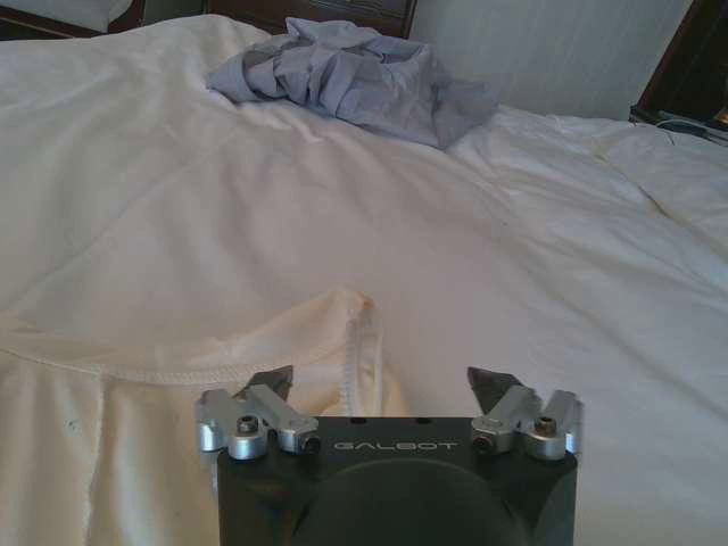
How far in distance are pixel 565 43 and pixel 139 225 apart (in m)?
3.20

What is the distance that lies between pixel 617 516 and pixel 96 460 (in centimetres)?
24.8

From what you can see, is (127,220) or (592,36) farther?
(592,36)

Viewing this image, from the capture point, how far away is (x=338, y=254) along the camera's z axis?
1.238ft

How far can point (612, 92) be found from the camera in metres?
2.91

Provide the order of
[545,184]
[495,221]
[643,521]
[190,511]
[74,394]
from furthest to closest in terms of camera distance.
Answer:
1. [545,184]
2. [495,221]
3. [643,521]
4. [74,394]
5. [190,511]

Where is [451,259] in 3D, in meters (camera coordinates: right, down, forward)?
(0.082, -0.014, 0.404)

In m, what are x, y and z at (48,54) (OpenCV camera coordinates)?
(-0.457, -0.326, 0.650)

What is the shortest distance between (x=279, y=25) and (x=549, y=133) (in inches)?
75.17

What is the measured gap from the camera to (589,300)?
394mm

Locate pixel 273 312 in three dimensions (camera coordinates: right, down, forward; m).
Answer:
(-0.059, 0.025, 0.305)

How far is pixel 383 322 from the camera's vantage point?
12.57 inches

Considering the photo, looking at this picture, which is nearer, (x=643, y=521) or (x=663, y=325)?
(x=643, y=521)

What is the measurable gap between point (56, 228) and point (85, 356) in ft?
0.46

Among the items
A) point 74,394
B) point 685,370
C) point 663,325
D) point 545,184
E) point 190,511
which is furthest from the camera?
point 545,184

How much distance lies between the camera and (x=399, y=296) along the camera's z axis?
34.6 cm

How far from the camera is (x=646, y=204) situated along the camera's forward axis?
71.2cm

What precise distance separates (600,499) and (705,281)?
1.194ft

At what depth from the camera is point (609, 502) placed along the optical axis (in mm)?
233

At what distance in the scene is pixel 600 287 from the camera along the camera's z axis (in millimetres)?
419

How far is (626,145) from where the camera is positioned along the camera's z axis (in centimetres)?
93.7

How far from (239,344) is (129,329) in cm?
7.6

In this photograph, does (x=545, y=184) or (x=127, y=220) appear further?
(x=545, y=184)
